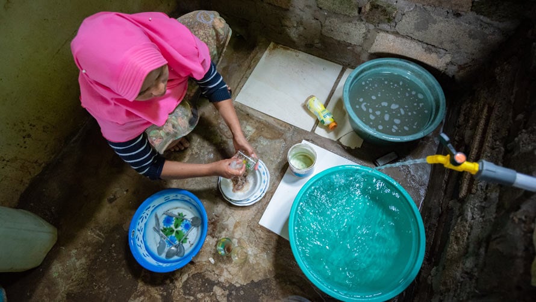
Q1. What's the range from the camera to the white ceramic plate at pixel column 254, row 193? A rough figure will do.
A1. 143 centimetres

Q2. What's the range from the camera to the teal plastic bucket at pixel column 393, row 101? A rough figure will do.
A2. 150 centimetres

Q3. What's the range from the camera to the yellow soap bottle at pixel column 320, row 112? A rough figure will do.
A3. 153 centimetres

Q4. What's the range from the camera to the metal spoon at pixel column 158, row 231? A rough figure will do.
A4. 140 centimetres

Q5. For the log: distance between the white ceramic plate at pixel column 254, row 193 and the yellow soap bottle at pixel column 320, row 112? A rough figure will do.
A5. 45 centimetres

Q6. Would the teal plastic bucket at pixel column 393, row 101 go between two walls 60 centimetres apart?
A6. Yes

